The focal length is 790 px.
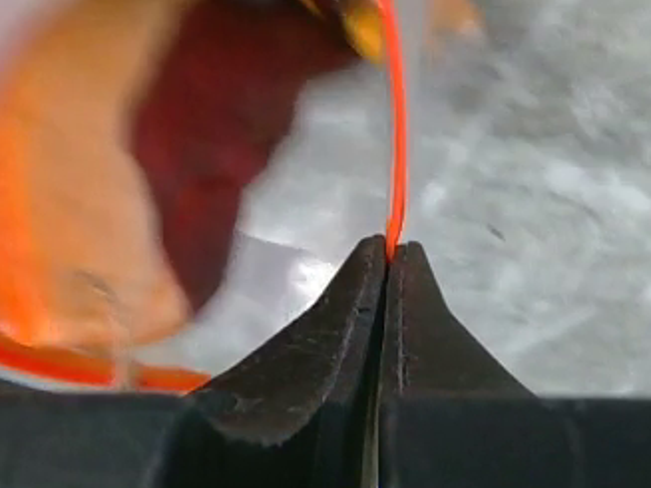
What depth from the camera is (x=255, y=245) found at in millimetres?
400

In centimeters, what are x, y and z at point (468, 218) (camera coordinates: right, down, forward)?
(6.8, -1.2, 36.7)

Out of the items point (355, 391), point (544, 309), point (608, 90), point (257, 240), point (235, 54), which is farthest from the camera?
point (257, 240)

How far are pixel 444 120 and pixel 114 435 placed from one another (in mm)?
341

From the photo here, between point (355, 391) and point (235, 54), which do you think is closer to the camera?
point (355, 391)

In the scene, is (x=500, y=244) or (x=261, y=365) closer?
(x=261, y=365)

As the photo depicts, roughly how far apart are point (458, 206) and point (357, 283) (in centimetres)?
25.6

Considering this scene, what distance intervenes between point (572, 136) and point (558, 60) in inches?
1.40

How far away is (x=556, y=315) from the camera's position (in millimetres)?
362

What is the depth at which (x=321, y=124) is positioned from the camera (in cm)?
38.1

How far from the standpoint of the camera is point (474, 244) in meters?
0.37

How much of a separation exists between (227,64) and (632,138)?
21.4 cm

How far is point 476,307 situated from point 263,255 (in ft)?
0.36

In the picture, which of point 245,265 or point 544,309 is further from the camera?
point 245,265

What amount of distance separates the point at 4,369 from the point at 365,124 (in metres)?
0.24

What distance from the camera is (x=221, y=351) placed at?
414 millimetres

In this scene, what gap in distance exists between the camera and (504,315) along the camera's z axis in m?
0.37

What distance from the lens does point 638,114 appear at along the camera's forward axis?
0.34 meters

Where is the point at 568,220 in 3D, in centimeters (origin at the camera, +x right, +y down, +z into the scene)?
(11.3, -1.1, 35.4)

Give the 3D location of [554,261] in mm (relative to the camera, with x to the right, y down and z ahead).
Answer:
(107, 9, 359)

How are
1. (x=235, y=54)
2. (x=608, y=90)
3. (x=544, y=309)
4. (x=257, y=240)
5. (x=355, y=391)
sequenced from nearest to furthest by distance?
(x=355, y=391) < (x=235, y=54) < (x=608, y=90) < (x=544, y=309) < (x=257, y=240)

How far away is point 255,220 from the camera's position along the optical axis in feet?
1.30

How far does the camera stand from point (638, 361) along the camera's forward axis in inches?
13.96
